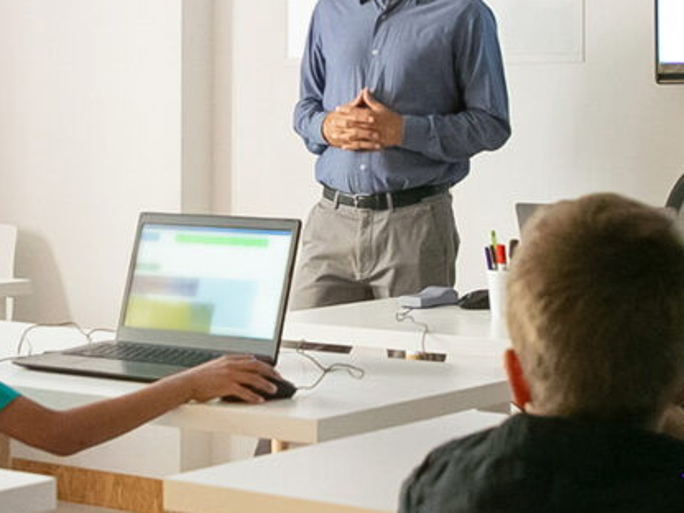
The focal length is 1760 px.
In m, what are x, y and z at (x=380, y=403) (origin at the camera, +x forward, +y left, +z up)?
(2.69, -0.06, -0.22)

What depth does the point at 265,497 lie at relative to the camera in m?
1.97

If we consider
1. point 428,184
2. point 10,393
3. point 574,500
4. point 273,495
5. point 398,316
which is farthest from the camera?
point 428,184

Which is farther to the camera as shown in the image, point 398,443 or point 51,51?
point 51,51

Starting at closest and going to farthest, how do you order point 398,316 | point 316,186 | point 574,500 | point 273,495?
point 574,500
point 273,495
point 398,316
point 316,186

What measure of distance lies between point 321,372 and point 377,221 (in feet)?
4.61

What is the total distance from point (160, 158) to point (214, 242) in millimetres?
2599

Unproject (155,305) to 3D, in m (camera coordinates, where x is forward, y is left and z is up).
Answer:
(3.12, 0.33, -0.09)

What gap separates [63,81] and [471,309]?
8.04ft

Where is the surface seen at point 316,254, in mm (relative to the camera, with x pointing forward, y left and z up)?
(4533, 66, 7)

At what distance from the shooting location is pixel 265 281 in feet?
9.70

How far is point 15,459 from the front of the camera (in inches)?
228

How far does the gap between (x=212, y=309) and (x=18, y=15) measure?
10.5ft

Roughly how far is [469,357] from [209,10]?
2.18 m

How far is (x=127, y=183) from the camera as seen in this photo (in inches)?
224

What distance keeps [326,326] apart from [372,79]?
1.08 meters

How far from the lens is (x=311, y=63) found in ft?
15.5

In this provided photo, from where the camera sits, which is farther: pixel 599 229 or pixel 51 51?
pixel 51 51

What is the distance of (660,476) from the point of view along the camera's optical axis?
4.90 feet

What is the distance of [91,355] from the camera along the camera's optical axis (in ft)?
10.0

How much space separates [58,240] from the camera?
5.89 meters

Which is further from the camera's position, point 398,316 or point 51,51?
point 51,51

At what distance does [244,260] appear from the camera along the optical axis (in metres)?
2.99
